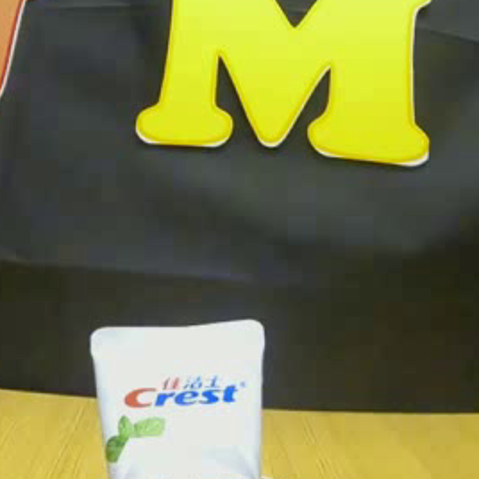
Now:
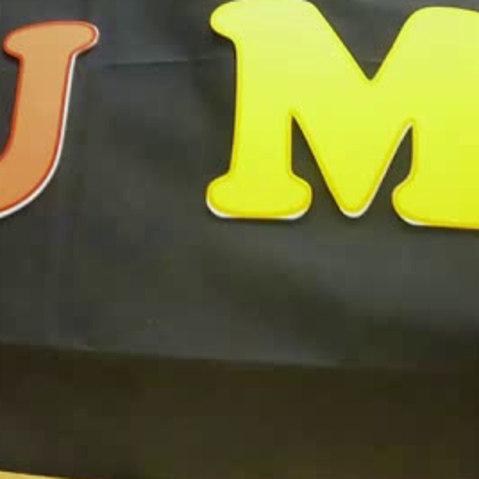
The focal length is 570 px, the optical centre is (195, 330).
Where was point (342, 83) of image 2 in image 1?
[267, 28]
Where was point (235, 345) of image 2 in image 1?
[155, 262]
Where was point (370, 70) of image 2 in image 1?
[295, 18]
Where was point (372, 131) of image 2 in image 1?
[293, 72]
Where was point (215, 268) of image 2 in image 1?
[141, 190]
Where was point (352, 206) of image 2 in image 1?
[270, 137]
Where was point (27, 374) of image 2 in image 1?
out of view
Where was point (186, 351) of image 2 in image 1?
[110, 266]
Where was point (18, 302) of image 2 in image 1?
out of view
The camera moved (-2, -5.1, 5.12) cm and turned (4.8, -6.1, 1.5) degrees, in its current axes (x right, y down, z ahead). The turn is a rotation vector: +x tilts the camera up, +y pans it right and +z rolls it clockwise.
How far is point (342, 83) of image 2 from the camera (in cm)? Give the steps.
In image 1: (267, 28)
Lens distortion: too large to triangulate
Depth ≈ 54.6 cm
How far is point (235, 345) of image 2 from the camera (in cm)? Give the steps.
In image 1: (155, 262)
Lens distortion: too large to triangulate
Depth ≈ 59.3 cm
